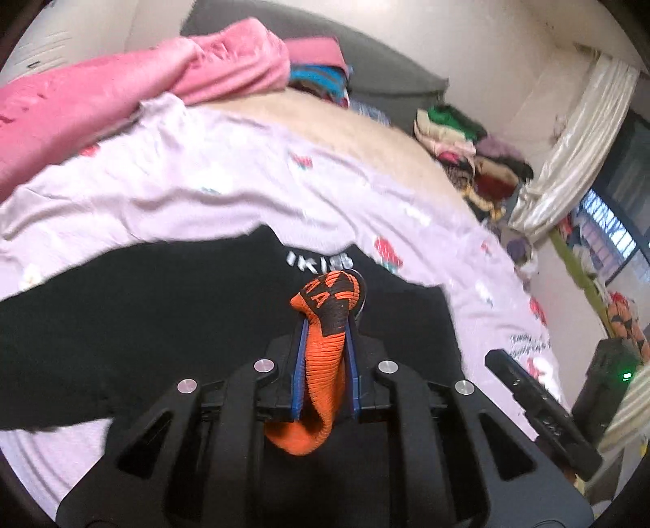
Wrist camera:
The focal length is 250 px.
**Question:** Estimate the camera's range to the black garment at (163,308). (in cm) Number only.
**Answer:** 17.8

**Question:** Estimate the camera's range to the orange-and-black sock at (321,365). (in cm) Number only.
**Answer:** 8.8

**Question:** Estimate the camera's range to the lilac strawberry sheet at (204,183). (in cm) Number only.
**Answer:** 30.4

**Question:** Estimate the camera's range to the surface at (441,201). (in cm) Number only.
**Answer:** 84.2

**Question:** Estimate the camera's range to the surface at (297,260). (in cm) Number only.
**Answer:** 29.1

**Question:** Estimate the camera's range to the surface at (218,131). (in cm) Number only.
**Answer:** 46.5

